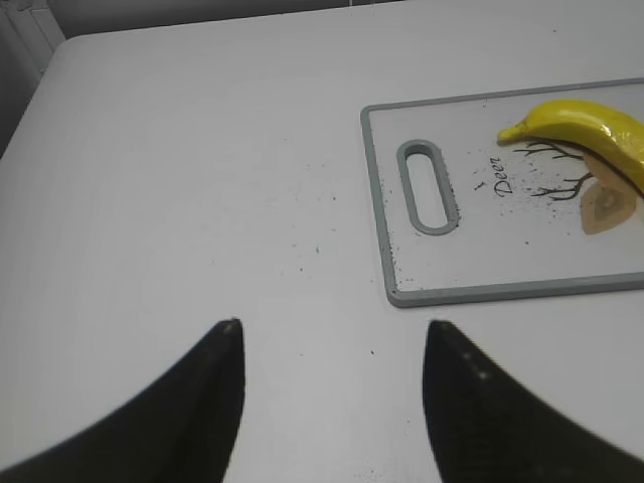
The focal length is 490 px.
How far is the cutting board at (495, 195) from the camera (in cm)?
40.1
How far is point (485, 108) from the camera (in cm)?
48.5
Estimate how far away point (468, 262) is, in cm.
38.0
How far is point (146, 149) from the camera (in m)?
0.50
